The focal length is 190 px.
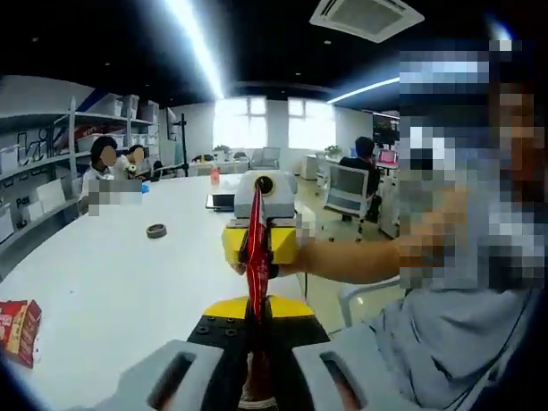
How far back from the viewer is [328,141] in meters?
5.31

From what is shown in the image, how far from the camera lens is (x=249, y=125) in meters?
4.82

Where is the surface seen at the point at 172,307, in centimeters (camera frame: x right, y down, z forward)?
(-19.9, 20.4, 29.6)

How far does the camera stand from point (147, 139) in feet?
10.85

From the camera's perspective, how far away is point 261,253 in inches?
4.71

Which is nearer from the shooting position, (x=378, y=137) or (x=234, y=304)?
(x=234, y=304)

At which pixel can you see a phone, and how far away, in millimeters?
(218, 202), 826 millimeters

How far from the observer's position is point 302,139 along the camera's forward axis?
5.17m

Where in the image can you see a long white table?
(111, 288)

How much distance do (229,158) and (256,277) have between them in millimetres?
3619

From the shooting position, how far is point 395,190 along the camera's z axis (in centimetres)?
203.3

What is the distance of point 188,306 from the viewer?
0.31 meters

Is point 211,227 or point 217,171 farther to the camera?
point 217,171

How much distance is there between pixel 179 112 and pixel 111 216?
4.66 m

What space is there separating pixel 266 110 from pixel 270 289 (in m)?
5.24

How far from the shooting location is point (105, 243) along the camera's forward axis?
48.4 cm

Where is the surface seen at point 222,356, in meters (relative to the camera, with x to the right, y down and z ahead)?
(-0.018, 0.053, 0.049)

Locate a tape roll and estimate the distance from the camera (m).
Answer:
(155, 230), 0.581 m

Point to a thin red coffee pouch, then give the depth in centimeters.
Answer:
(257,263), 11.5 centimeters

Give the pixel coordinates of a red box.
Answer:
[16, 321]

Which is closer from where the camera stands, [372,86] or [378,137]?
[378,137]

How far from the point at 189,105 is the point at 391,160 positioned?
4846 mm
